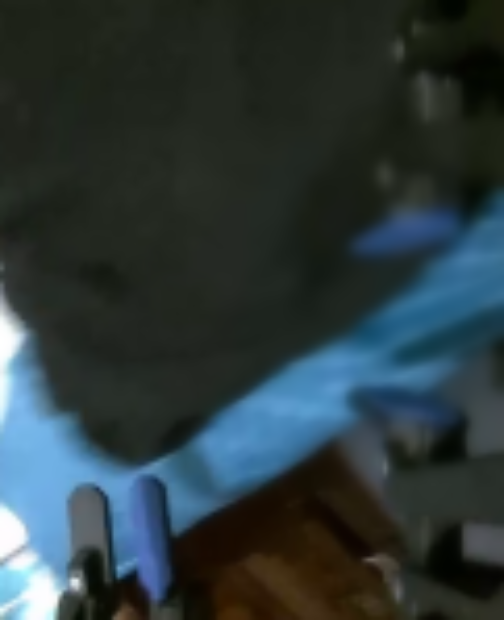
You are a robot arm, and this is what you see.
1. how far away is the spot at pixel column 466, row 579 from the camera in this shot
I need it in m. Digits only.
0.071
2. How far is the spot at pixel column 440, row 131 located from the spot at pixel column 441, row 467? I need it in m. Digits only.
0.048
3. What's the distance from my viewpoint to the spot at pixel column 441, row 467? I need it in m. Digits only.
0.076
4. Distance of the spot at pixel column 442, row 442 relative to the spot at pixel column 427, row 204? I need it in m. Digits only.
0.038
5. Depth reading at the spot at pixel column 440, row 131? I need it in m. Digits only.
0.077
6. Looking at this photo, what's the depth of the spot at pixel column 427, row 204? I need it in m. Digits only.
0.085
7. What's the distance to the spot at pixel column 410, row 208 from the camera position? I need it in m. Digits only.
0.090
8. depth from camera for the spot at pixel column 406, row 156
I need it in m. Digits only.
0.089
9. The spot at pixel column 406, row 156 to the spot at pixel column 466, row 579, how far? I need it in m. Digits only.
0.067
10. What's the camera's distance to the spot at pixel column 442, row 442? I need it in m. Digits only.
0.087
